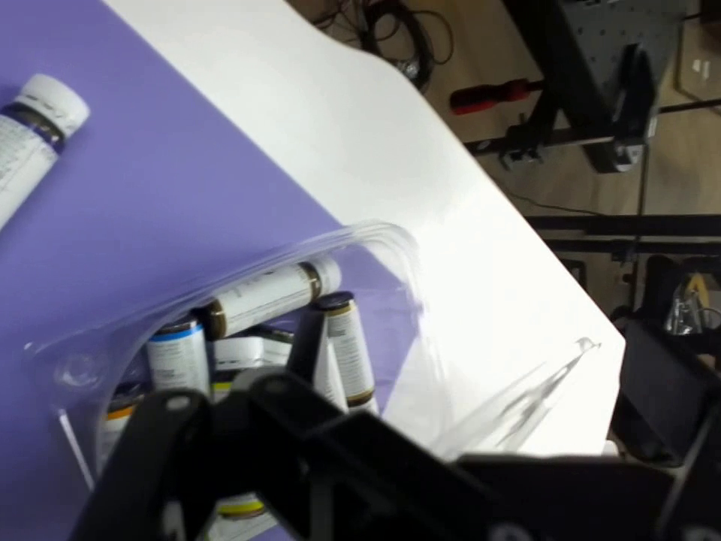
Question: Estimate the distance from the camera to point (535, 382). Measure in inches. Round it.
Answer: By my estimate, point (535, 382) is 20 inches from the camera.

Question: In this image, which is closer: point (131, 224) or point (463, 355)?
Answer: Comparing point (131, 224) and point (463, 355), the smaller distance from the camera belongs to point (131, 224).

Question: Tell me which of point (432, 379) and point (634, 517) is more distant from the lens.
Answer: In terms of distance to the camera, between point (432, 379) and point (634, 517) the larger belongs to point (432, 379).

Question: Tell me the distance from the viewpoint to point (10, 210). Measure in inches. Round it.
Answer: Relative to the camera, point (10, 210) sits at a depth of 8 inches.

